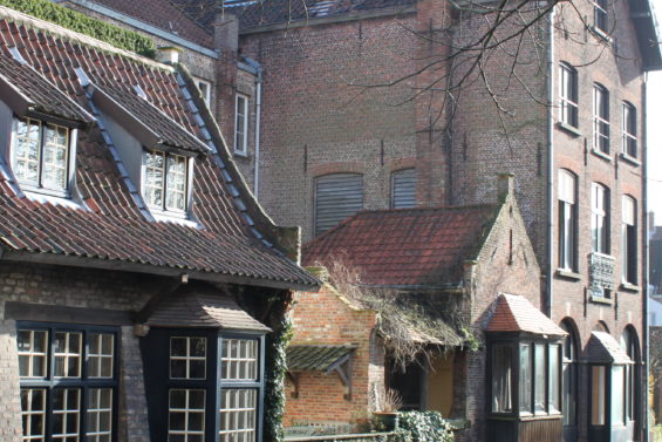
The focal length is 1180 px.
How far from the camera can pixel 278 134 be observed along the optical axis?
30.3 m

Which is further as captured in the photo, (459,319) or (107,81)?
(459,319)

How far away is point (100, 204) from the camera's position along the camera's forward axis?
46.6ft

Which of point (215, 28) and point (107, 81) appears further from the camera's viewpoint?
point (215, 28)

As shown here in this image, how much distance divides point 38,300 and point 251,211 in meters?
4.92

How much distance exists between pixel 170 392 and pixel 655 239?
54139 millimetres

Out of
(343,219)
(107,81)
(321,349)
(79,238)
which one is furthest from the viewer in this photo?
(343,219)

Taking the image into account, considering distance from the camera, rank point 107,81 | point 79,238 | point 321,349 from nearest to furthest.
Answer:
point 79,238 → point 107,81 → point 321,349

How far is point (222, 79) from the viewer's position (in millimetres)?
29529

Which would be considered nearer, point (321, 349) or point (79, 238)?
point (79, 238)

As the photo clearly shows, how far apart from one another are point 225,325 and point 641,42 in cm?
2353

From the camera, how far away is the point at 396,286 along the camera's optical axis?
78.4 ft

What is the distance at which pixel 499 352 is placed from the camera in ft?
77.9

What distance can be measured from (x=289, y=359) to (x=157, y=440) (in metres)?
6.87

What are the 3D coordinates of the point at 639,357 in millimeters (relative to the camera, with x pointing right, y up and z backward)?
(8771, -3876, -33741)

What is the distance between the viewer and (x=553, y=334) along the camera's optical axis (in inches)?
994

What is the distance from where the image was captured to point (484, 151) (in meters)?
27.6

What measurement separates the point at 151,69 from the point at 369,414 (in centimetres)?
689

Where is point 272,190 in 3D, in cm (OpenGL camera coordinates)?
(-151, 78, -3024)

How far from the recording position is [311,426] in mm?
19412

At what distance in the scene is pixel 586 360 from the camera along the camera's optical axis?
29196mm

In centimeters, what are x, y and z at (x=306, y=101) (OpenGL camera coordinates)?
(-63, 302, -2990)

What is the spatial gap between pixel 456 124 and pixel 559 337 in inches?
222
